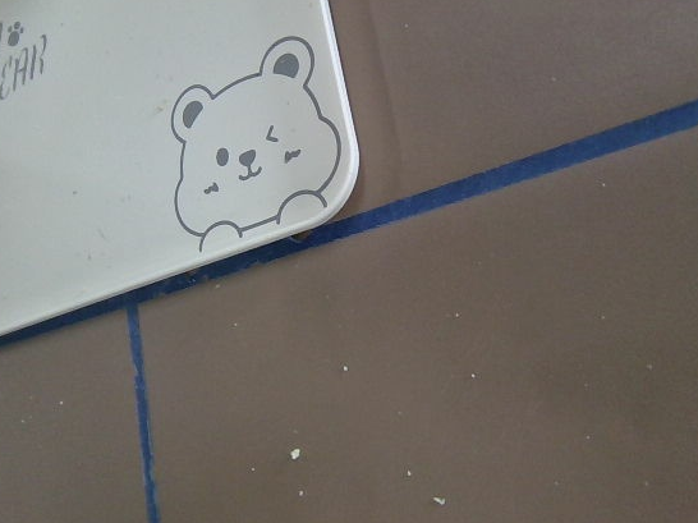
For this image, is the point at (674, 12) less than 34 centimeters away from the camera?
Yes.
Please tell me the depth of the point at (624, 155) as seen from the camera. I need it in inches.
Somewhere near 9.3 inches.
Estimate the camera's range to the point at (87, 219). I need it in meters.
It's 0.399 meters away.
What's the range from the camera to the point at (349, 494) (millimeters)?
Looks like 288 millimeters.
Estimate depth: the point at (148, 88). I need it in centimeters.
Its depth is about 38.0 centimeters.
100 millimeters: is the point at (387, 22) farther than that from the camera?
Yes.
